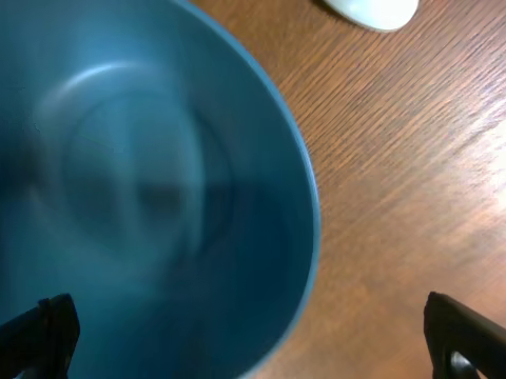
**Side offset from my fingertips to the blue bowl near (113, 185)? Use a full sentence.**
The side offset from the fingertips to the blue bowl near (113, 185) works out to 0.071 metres left.

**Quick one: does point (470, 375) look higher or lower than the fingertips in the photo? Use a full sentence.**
Point (470, 375) is lower in the photo.

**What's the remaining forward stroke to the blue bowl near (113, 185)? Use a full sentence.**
To be level with the blue bowl near (113, 185), the gripper must still advance 0.097 metres.

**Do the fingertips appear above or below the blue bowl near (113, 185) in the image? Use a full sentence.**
The fingertips appear below the blue bowl near (113, 185) in the image.

